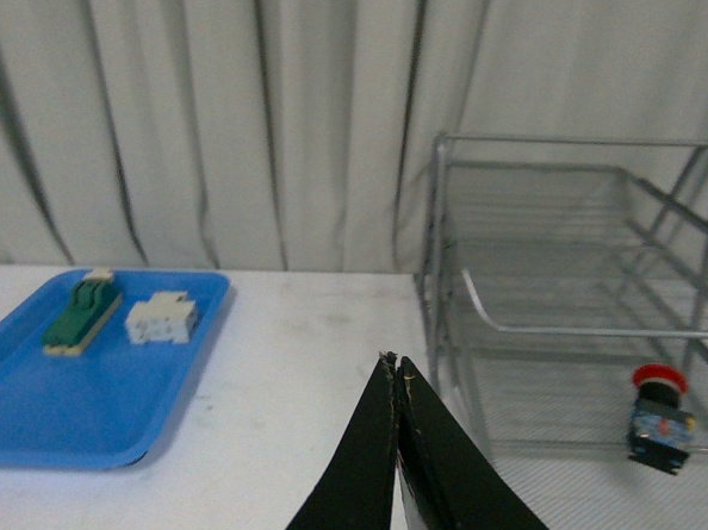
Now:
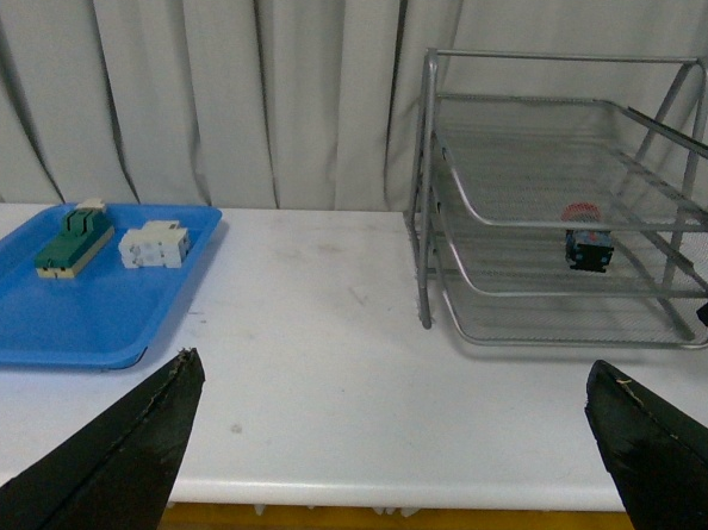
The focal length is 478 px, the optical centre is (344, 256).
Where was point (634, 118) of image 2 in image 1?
[649, 192]
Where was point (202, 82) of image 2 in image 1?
[210, 153]
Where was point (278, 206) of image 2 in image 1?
[286, 268]
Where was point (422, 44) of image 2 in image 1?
[431, 117]
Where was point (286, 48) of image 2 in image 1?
[294, 120]
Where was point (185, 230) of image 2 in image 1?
[192, 303]
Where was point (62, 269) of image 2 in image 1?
[69, 346]
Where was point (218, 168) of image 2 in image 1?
[226, 233]
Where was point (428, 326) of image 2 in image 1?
hidden
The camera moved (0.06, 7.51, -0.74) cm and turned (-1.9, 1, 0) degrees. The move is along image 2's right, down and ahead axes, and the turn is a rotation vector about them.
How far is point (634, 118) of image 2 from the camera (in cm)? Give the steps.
Match in image 1: (649, 192)
Lens distortion: small
Corrected for the turn = (649, 192) rotated by (1.9, -1, 0) degrees = (639, 177)
Disparity in y = 177 - 118 = 59 px
Pixels from centre = 177 - 256 = -79 px
Depth = (focal length * move down - pixels from centre * move ahead) / disparity = (478 * 7.51 - (-79) * (-0.74)) / 59 = (3589.78 - 58.46) / 59 = 3531.32 / 59 = 59.9 cm
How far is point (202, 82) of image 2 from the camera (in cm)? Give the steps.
Match in image 1: (210, 153)
Lens distortion: small
Corrected for the turn = (210, 153) rotated by (1.9, -1, 0) degrees = (200, 136)
Disparity in y = 136 - 82 = 54 px
Pixels from centre = 136 - 256 = -120 px
Depth = (focal length * move down - pixels from centre * move ahead) / disparity = (478 * 7.51 - (-120) * (-0.74)) / 54 = (3589.78 - 88.8) / 54 = 3500.98 / 54 = 64.8 cm
